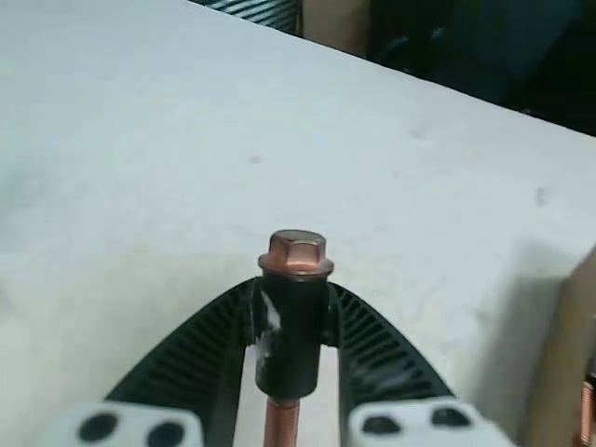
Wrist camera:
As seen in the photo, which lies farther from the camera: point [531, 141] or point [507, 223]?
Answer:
Point [531, 141].
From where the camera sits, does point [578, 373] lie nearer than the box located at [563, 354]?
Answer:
Yep
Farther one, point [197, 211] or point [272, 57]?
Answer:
The more distant is point [272, 57].
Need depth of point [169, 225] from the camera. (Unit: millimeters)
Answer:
The camera is 272 millimetres from point [169, 225].
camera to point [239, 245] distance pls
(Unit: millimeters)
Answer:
I'd say 265 millimetres.
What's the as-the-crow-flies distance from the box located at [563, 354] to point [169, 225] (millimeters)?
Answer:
approx 232 millimetres
